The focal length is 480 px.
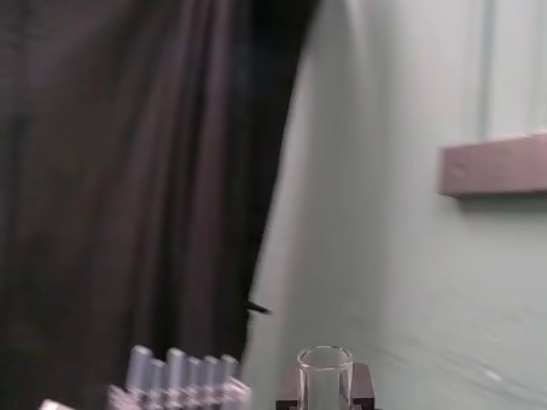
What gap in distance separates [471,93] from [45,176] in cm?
92.0

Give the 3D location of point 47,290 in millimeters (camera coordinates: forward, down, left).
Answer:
(1105, 196, 517)

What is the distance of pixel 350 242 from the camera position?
3.093 ft

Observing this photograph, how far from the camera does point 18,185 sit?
1096 mm

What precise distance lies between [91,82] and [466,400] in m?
1.00

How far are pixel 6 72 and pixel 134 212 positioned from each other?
43.7 cm

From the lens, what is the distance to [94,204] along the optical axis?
3.595 feet

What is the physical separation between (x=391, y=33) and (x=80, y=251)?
0.81 metres

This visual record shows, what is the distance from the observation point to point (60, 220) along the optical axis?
3.638 ft

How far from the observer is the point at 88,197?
3.613 feet

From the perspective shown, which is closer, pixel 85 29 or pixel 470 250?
pixel 470 250

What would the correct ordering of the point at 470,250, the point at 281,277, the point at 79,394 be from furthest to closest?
the point at 281,277 → the point at 79,394 → the point at 470,250

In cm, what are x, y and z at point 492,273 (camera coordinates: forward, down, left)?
(63.1, 9.3, -29.7)

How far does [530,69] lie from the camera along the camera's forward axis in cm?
59.0

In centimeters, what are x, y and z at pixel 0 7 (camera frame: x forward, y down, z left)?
(108.2, -43.9, 60.6)

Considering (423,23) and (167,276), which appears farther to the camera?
(167,276)

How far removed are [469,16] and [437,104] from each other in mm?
134

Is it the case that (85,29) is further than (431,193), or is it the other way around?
(85,29)

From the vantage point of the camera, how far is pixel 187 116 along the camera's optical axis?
3.242 ft

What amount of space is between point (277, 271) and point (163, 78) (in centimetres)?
54.2

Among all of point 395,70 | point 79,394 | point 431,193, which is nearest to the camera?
point 431,193

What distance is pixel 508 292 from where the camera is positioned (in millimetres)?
603

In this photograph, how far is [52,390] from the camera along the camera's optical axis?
1.09 m
